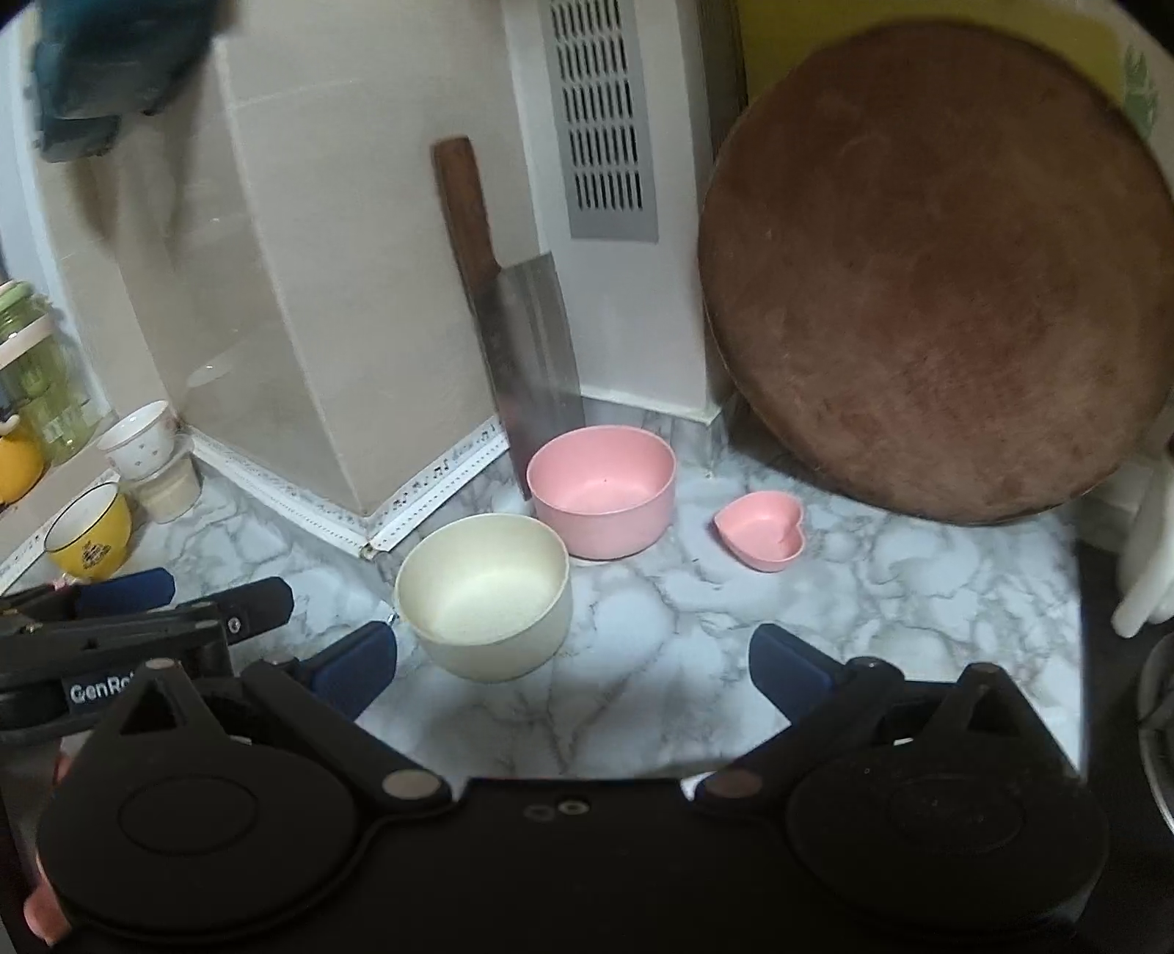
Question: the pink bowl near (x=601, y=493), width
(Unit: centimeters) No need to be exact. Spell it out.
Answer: Eleven centimetres.

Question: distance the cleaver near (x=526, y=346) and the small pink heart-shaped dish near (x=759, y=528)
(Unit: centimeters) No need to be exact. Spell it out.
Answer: Twenty-three centimetres.

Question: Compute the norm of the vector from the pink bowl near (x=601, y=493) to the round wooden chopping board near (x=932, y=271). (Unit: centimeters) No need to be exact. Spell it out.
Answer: Thirty-one centimetres.

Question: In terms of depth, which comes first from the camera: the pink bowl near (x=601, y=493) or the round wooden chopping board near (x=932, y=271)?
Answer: The round wooden chopping board.

